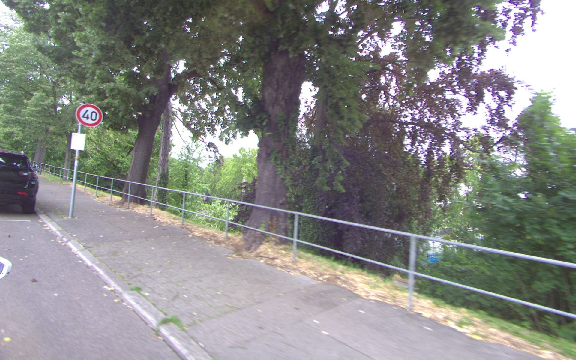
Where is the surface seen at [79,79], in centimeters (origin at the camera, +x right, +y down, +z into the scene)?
(-879, -440, 1242)

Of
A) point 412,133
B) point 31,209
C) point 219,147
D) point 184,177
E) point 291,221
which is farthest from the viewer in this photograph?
point 184,177

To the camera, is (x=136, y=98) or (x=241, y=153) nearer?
(x=136, y=98)

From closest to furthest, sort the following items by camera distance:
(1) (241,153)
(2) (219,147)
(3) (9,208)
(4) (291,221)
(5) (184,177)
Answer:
(4) (291,221) → (3) (9,208) → (2) (219,147) → (5) (184,177) → (1) (241,153)

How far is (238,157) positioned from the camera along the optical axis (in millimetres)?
78474

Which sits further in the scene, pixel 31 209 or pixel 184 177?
pixel 184 177

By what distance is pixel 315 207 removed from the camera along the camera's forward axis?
1131 centimetres

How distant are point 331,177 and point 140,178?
7.40 metres

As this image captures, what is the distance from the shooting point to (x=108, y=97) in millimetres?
10001

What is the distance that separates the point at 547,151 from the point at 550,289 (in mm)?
1920

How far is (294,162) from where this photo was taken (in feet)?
20.2

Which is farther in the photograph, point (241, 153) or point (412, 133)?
point (241, 153)

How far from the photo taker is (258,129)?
5.95m

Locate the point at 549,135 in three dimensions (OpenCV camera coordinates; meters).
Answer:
(3.85, -0.75, 4.39)

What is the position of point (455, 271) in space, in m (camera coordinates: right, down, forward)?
(4.74, 2.29, 8.43)

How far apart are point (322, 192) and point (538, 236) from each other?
6.56 m

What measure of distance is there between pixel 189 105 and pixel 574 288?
14960mm

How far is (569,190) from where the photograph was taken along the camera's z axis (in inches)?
175

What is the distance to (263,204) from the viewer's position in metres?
5.99

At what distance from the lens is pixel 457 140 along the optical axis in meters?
8.43

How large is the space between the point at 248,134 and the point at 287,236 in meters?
2.16

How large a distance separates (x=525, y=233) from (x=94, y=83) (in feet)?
44.0

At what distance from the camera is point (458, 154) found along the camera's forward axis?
879 centimetres
